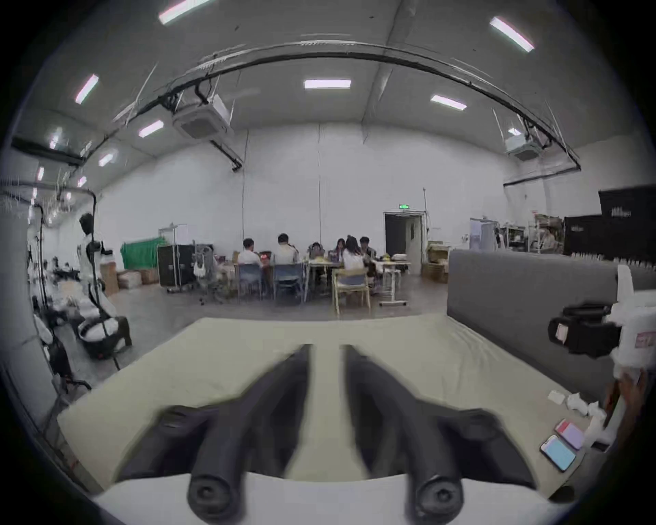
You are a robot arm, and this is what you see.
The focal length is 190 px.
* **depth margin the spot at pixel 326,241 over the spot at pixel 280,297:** 203 cm
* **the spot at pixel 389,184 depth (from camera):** 599 cm
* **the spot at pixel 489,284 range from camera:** 87 cm
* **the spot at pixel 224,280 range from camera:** 382 cm
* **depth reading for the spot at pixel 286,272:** 310 cm
